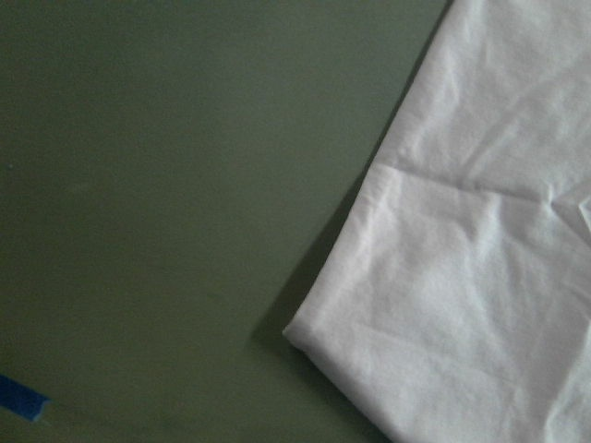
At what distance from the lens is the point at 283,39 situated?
0.162 metres

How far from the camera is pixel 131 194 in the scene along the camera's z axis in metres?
0.156

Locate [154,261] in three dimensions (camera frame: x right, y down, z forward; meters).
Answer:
(-0.051, 0.014, 0.155)

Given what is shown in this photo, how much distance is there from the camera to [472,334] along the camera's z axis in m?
0.158

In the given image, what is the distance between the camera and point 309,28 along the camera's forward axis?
0.533 ft

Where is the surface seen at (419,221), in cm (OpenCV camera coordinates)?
(4.6, -0.1, 16.0)

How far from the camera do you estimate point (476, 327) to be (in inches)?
6.25

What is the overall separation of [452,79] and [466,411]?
12.3cm

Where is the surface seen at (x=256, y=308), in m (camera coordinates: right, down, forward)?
(-0.014, 0.031, 0.156)

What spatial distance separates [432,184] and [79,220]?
130 millimetres

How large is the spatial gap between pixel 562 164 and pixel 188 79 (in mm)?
146

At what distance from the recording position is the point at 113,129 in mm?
157

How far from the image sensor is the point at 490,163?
163 mm

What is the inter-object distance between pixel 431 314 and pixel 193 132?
0.361 ft

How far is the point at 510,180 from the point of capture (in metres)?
0.163

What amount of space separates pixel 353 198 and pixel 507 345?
0.079 metres

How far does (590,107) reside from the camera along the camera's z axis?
16.6 cm

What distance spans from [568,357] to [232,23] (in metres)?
0.178
